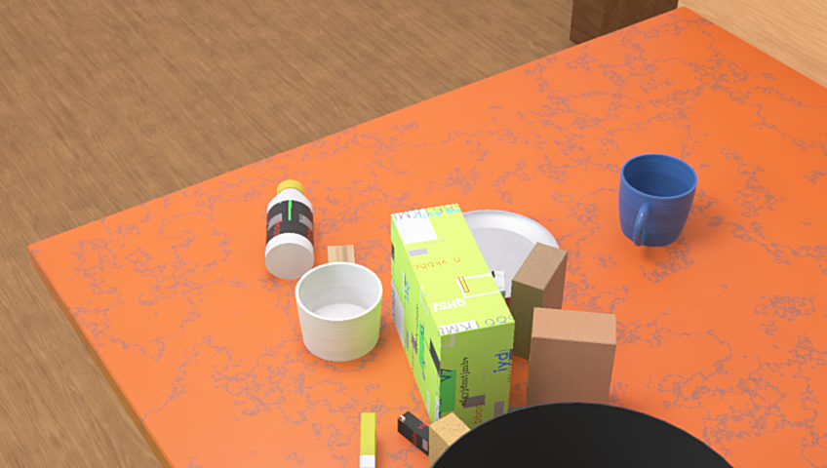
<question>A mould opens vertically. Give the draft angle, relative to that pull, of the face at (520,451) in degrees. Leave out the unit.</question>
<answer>11</answer>
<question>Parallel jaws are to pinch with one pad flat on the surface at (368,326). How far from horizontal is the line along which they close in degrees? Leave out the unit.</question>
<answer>4</answer>
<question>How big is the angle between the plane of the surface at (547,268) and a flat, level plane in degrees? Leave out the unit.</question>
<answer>0</answer>
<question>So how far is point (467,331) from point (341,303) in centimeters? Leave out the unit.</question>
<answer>23.4</answer>
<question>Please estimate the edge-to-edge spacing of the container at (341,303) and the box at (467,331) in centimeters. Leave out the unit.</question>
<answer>1.3</answer>
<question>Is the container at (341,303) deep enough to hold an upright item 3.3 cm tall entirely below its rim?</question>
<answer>Yes</answer>
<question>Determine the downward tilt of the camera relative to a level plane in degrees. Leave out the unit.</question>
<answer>39</answer>
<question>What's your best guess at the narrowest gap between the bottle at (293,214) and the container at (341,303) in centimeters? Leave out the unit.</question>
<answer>4.8</answer>
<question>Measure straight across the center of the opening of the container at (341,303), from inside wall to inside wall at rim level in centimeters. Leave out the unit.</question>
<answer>7.7</answer>
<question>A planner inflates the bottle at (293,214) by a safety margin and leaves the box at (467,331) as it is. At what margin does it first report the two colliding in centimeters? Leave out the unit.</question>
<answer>9.8</answer>
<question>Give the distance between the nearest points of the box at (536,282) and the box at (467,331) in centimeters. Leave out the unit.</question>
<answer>2.9</answer>
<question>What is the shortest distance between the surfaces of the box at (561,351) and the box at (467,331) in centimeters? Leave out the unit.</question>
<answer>2.1</answer>
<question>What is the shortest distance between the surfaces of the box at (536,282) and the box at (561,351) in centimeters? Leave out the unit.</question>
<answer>2.7</answer>
